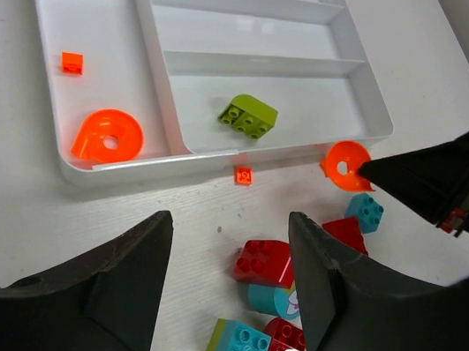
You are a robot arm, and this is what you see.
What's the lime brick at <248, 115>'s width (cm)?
My estimate is 4.6 cm.
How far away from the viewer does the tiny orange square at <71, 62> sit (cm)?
That's 27.7 cm.
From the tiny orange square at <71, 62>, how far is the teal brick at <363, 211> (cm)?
Best guess: 30.8 cm.
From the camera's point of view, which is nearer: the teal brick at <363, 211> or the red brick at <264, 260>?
The red brick, it seems.
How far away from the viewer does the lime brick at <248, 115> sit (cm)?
I'd estimate 32.0 cm.
